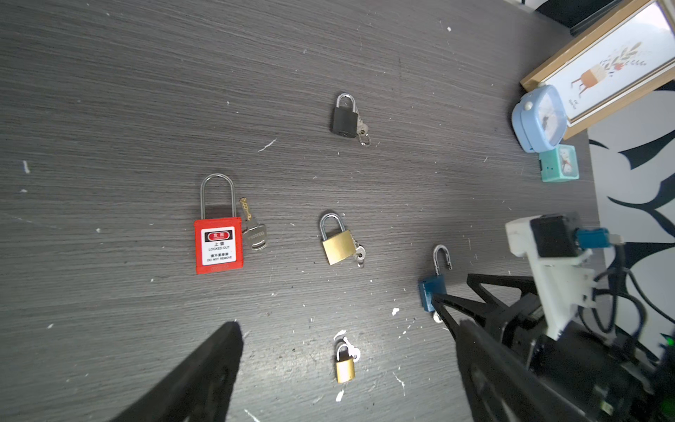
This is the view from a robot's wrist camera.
Comparing the loose key and the black padlock at (345, 118), the object at the smaller distance from the gripper's fingertips is the loose key.
To bring the red padlock at (218, 245) to the horizontal middle of the image, push it to the right.
The large brass padlock at (338, 247) is the target; the vertical direction the small brass padlock at (345, 366) needs to travel in the image is up.
From the camera's view, relative to the large brass padlock at (338, 247), the red padlock at (218, 245) is on the left.
With respect to the red padlock at (218, 245), the small brass padlock at (345, 366) is positioned to the right in the frame.
